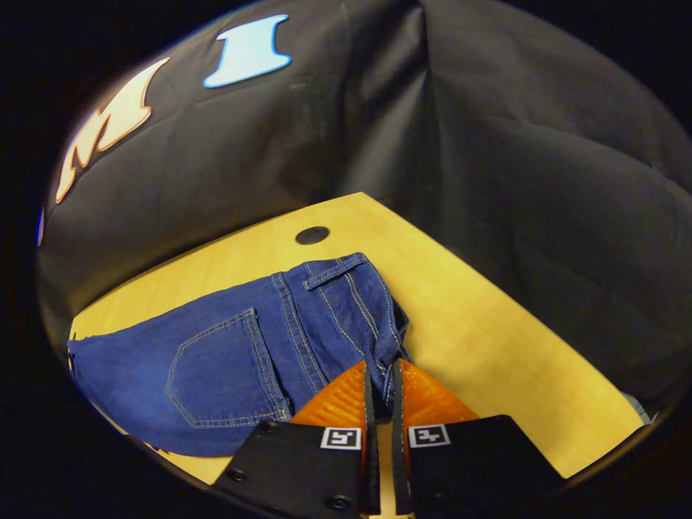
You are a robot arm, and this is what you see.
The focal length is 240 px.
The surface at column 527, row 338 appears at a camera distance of 14 cm.
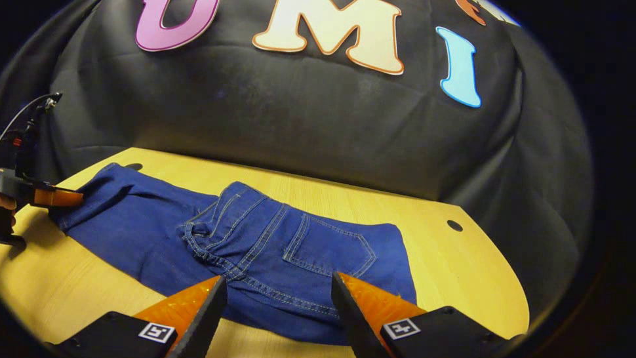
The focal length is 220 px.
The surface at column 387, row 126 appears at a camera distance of 52 cm.
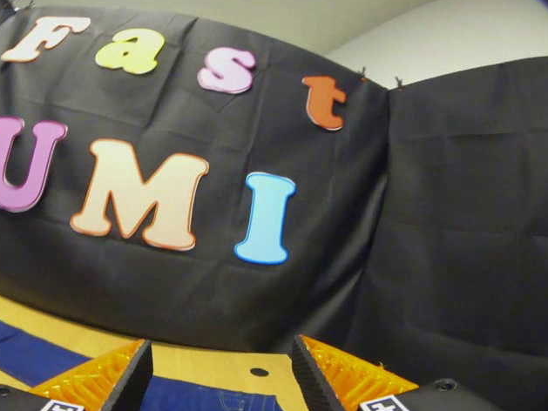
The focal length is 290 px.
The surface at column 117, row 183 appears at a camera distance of 72 cm.
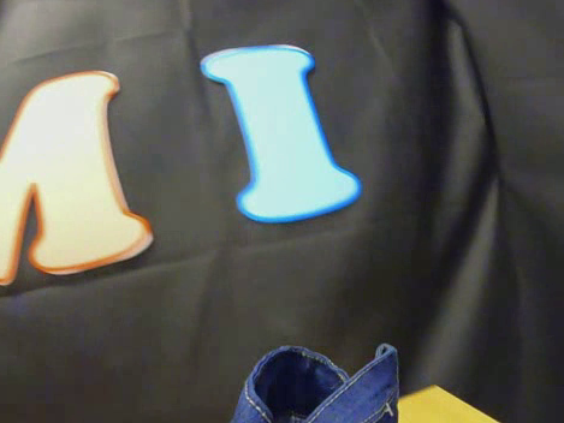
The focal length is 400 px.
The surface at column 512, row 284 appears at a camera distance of 69 cm.
